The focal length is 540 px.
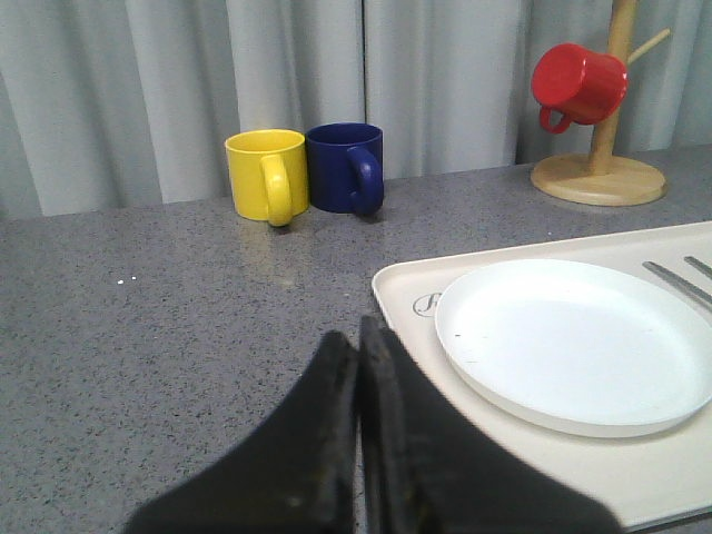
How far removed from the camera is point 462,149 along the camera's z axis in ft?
2.348

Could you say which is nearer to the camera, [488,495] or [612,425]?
[488,495]

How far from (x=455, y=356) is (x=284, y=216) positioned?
0.843 feet

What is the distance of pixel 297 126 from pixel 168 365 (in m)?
0.369

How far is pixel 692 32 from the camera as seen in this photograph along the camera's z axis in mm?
700

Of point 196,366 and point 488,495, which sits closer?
point 488,495

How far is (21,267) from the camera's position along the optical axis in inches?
21.31

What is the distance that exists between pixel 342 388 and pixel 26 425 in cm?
34.2

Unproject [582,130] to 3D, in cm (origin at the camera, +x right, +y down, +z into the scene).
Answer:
(30.1, -14.9, 73.3)

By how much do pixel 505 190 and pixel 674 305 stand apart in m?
0.287

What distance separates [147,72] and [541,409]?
521 mm

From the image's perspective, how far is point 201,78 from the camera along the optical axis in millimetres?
633

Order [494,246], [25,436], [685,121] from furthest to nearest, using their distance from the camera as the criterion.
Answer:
[685,121] > [494,246] > [25,436]

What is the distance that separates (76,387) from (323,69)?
42.7 cm

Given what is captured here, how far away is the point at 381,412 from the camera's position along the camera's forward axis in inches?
3.56

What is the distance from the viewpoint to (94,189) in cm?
65.5

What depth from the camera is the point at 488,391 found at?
342mm

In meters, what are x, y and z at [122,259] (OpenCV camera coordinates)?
(-0.233, 0.017, 0.546)

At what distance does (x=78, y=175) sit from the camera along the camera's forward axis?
2.110 feet

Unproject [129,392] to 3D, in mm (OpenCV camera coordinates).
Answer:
(-154, 102, 372)

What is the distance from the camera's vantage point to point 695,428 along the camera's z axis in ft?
1.048

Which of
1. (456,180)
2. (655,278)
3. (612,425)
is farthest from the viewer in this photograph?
(456,180)

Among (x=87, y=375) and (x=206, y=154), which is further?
(x=206, y=154)
